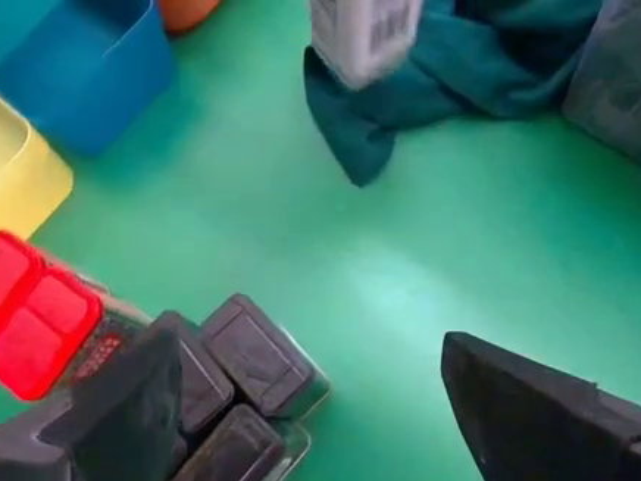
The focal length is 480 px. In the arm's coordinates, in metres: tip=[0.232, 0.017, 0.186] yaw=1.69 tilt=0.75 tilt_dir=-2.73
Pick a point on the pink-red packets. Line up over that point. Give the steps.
Pink-red packets: pixel (15, 312)
Where the gripper would land: (367, 406)
Error right in the picture ≈ -0.184 m
Error up in the picture ≈ 0.046 m
Picture right, in the arm's axes = (cos(yaw), sin(yaw)) = (cos(1.69), sin(1.69)) = (-0.119, 0.993)
Picture up, in the arm's axes = (-sin(yaw), cos(yaw)) = (-0.993, -0.119)
Move = error right × picture right + error up × picture up = -0.184 × (-0.119, 0.993) + 0.046 × (-0.993, -0.119) = (-0.024, -0.188) m
Target = tip + move = (0.232, 0.017) + (-0.024, -0.188) = (0.208, -0.171) m
Distance to move = √((-0.024)² + (-0.188)²) = 0.190 m
Lined up before the move (within 0.02 m)? 0.190 ≥ 0.02, so no
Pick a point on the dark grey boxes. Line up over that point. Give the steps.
Dark grey boxes: pixel (262, 358)
Where the gripper would land: (367, 406)
Error right in the picture ≈ -0.043 m
Error up in the picture ≈ 0.017 m
Picture right, in the arm's axes = (cos(yaw), sin(yaw)) = (cos(1.69), sin(1.69)) = (-0.119, 0.993)
Picture up, in the arm's axes = (-sin(yaw), cos(yaw)) = (-0.993, -0.119)
Move = error right × picture right + error up × picture up = -0.043 × (-0.119, 0.993) + 0.017 × (-0.993, -0.119) = (-0.012, -0.045) m
Target = tip + move = (0.232, 0.017) + (-0.012, -0.045) = (0.220, -0.028) m
Distance to move = √((-0.012)² + (-0.045)²) = 0.047 m
Lined up before the move (within 0.02 m)? 0.047 ≥ 0.02, so no
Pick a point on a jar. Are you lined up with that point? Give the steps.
Jar: pixel (365, 36)
Where the gripper would land: (367, 406)
Error right in the picture ≈ 0.017 m
Error up in the picture ≈ 0.158 m
Picture right, in the arm's axes = (cos(yaw), sin(yaw)) = (cos(1.69), sin(1.69)) = (-0.119, 0.993)
Picture up, in the arm's axes = (-sin(yaw), cos(yaw)) = (-0.993, -0.119)
Move = error right × picture right + error up × picture up = 0.017 × (-0.119, 0.993) + 0.158 × (-0.993, -0.119) = (-0.159, -0.002) m
Target = tip + move = (0.232, 0.017) + (-0.159, -0.002) = (0.073, 0.015) m
Distance to move = √((-0.159)² + (-0.002)²) = 0.159 m
Lined up (within 0.02 m)? 0.159 ≥ 0.02, so no
